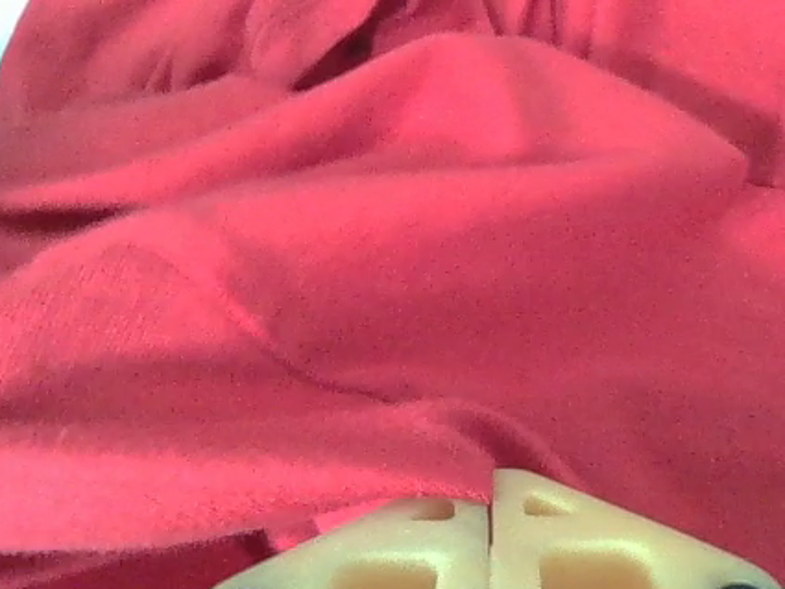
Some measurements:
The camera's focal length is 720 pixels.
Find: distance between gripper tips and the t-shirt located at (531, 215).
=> About 0.061 meters straight-line.
